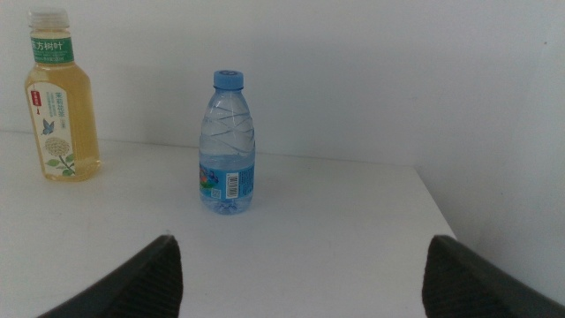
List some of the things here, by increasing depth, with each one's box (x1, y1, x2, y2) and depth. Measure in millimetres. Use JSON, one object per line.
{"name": "blue water bottle", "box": [200, 70, 255, 215], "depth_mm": 443}
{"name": "yellow tea bottle", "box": [25, 8, 101, 181], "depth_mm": 462}

